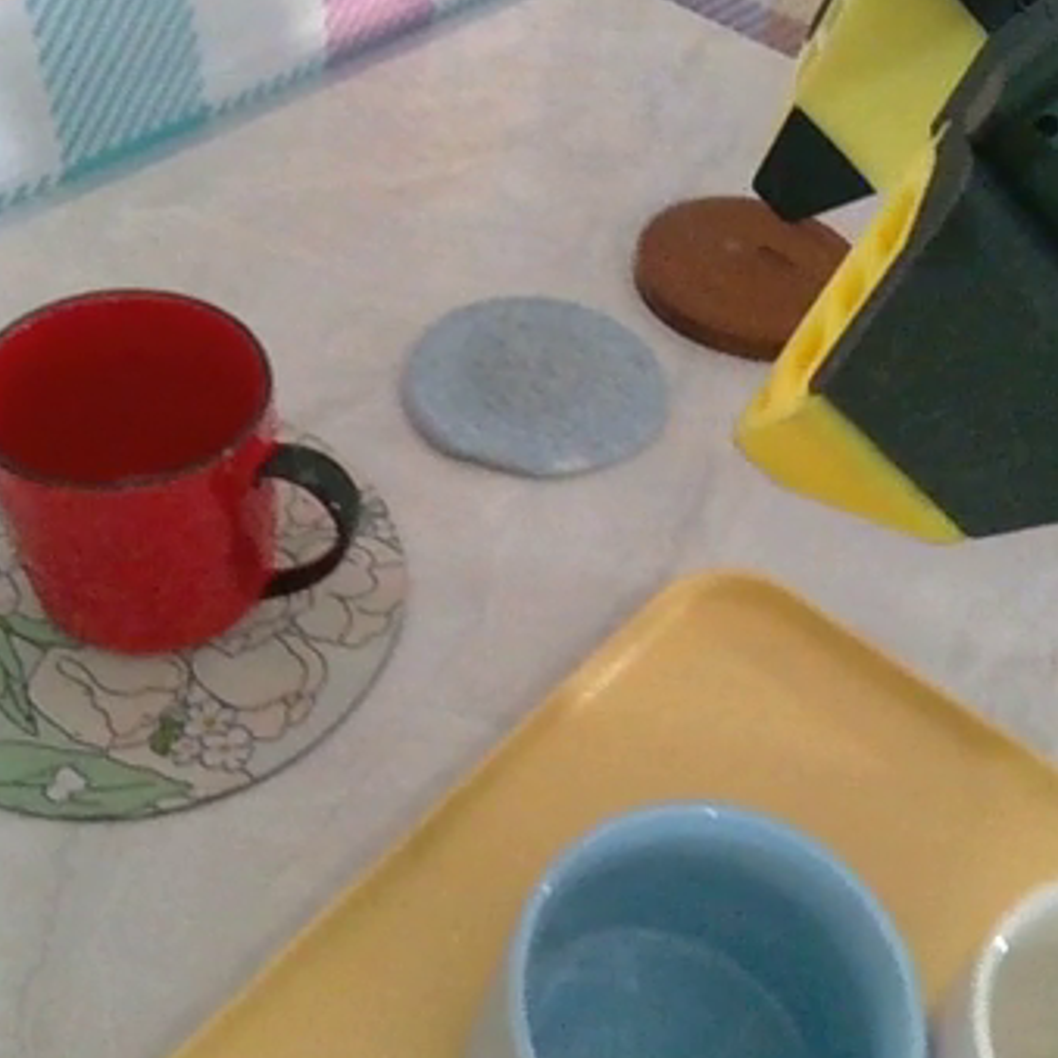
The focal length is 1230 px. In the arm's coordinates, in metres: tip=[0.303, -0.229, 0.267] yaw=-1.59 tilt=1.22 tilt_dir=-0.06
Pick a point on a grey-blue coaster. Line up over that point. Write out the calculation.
Grey-blue coaster: pixel (532, 385)
Where the gripper would land: below the picture
Offset right in the picture ≈ 0.025 m
Offset up in the picture ≈ 0.357 m
Picture right, in the arm's axes = (cos(yaw), sin(yaw)) = (cos(-1.59), sin(-1.59)) = (-0.019, -1.000)
Picture up, in the arm's axes = (-sin(yaw), cos(yaw)) = (1.000, -0.019)
Move = offset right × picture right + offset up × picture up = 0.025 × (-0.019, -1.000) + 0.357 × (1.000, -0.019) = (0.357, -0.032) m
New position = tip + move = (0.303, -0.229) + (0.357, -0.032) = (0.660, -0.261) m
Length of the move = √(0.357² + (-0.032)²) = 0.358 m
Lined up to begin with (within 0.02 m)? 0.358 ≥ 0.02, so no
